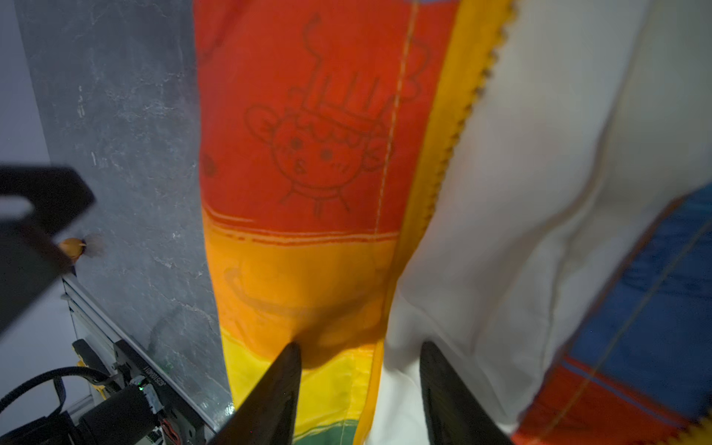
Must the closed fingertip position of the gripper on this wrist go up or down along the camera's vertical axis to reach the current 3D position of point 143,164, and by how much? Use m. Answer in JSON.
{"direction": "up", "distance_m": 0.094}

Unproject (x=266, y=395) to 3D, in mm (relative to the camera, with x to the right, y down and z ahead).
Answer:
(-28, 51, 75)

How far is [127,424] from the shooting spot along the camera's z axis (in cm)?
29.2

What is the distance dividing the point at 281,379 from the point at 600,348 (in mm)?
96

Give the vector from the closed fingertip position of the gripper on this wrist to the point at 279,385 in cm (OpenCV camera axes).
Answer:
(-2.5, 0.1, -1.4)

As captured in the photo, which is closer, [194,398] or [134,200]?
[134,200]

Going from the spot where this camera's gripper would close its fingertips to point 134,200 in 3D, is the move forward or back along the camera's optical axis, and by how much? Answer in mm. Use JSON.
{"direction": "forward", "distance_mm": 163}

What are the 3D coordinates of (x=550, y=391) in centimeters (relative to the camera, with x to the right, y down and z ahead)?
(6.0, 5.2, 7.8)

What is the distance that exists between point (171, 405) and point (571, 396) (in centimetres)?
40.2

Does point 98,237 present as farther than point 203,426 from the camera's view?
Yes

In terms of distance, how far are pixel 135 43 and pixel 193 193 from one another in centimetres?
12.0

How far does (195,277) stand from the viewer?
0.229 meters

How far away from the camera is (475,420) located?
0.060m

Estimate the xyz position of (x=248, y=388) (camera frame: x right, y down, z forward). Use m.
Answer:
(-0.032, 0.046, 0.071)

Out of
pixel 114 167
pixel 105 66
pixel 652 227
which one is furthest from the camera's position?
pixel 114 167

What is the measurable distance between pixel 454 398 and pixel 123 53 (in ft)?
1.044

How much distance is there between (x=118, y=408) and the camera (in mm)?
295

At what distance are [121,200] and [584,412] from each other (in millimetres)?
389

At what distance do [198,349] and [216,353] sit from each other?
0.106 feet

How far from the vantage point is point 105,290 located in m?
0.361

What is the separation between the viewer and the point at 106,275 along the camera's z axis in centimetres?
34.5

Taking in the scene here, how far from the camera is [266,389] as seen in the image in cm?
7.5

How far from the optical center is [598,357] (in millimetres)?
72

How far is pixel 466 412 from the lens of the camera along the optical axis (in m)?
0.063

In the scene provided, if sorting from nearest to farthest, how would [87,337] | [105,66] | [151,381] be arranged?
[105,66], [151,381], [87,337]

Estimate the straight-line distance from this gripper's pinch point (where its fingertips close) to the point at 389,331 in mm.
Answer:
15
